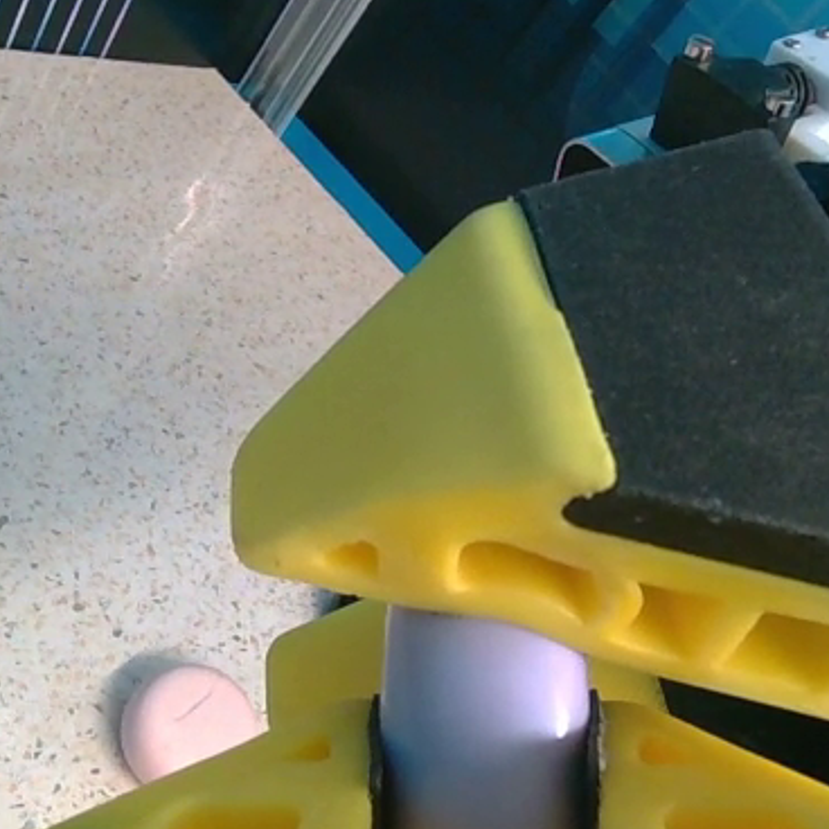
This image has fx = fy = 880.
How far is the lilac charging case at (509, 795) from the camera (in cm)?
7.5
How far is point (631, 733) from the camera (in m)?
0.079
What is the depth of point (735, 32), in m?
0.594
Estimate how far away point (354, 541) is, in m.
0.074
